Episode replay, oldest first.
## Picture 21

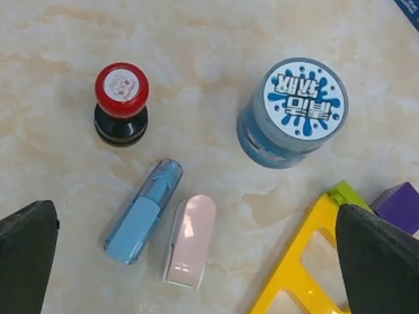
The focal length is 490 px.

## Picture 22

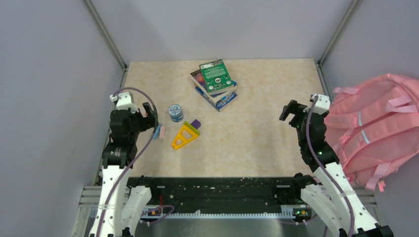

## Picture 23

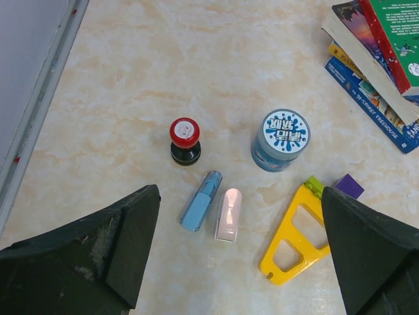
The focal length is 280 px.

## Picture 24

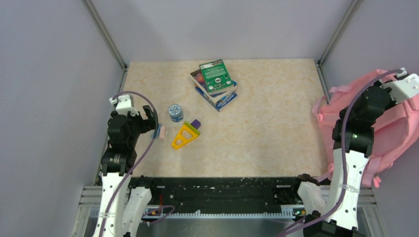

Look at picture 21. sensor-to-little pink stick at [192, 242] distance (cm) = 33.1
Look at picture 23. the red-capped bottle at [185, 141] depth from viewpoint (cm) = 33.3
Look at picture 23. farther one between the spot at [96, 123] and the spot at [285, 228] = spot at [96, 123]
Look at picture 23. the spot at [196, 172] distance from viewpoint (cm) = 39.6
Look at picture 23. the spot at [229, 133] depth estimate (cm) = 41.8
